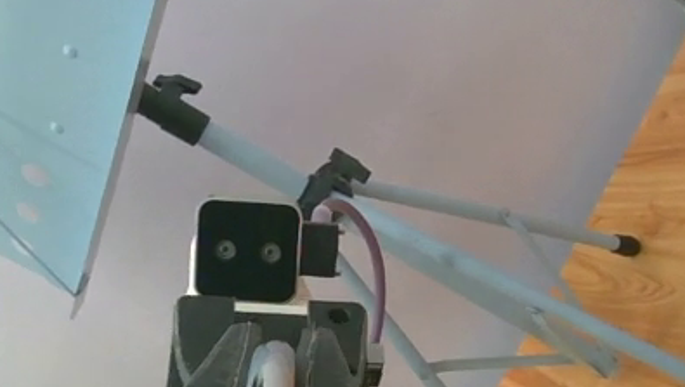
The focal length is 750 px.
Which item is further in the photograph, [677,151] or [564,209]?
[564,209]

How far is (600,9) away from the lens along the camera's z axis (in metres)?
0.852

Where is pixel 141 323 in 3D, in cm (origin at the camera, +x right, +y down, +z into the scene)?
(-20.2, 13.0, 72.8)

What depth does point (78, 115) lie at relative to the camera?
46.8 centimetres

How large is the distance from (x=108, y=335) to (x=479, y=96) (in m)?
0.464

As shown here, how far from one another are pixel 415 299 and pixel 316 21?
1.022 feet

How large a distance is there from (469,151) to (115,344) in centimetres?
42.5

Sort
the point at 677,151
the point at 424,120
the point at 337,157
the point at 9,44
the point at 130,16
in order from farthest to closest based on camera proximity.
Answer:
the point at 424,120
the point at 677,151
the point at 337,157
the point at 9,44
the point at 130,16

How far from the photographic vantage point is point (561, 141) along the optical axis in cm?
84.5

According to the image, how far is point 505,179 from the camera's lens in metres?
0.833

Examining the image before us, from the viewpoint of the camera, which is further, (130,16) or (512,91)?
(512,91)

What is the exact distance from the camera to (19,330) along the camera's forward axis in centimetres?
70.3

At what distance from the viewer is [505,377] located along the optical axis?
2.516ft

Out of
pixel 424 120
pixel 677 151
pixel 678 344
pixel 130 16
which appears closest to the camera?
pixel 130 16

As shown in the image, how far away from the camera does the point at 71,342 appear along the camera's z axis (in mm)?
715

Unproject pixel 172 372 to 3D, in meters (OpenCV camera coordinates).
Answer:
(-0.060, 0.063, 0.255)

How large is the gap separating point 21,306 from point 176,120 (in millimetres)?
320

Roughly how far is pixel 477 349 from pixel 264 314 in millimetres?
589

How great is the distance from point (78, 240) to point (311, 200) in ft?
0.542

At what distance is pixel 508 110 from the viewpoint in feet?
2.730

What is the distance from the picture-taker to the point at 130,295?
728mm

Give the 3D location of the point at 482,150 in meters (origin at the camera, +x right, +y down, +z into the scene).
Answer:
(0.151, -0.046, 0.827)

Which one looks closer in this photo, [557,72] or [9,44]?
[9,44]
